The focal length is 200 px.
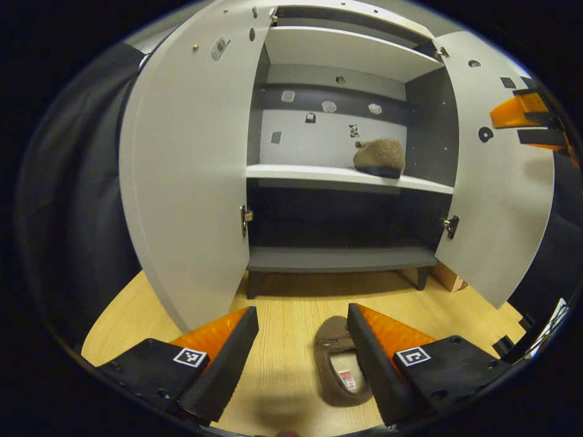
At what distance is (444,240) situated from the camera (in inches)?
14.58

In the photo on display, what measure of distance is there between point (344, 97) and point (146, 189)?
2.238 ft

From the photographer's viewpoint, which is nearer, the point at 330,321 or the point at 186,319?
the point at 186,319

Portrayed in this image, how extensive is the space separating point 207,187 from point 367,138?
0.597m

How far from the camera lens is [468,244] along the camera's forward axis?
0.941 feet

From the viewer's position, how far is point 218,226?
0.228 m

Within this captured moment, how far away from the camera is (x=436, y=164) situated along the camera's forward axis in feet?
1.377

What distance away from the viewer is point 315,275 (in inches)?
21.76

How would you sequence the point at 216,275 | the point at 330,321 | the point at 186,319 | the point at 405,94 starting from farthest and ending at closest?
the point at 405,94
the point at 330,321
the point at 216,275
the point at 186,319

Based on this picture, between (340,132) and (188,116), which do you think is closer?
(188,116)

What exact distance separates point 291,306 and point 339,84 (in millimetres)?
798

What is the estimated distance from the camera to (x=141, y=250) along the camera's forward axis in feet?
0.319

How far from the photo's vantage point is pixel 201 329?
0.099 metres

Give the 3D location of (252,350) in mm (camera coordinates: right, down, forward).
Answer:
(-81, 293, 293)

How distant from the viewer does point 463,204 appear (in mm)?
306

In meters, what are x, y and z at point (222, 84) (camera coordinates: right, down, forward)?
(-0.083, -0.176, 0.162)

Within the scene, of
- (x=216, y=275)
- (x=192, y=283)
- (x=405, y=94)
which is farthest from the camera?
(x=405, y=94)

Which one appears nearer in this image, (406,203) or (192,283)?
(192,283)

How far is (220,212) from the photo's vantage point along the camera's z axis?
23.4cm

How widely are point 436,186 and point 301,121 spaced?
0.464 meters

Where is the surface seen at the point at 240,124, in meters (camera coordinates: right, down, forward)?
(-0.082, -0.167, 0.264)

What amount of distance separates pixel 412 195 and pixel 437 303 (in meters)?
0.395

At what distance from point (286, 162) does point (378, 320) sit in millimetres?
594
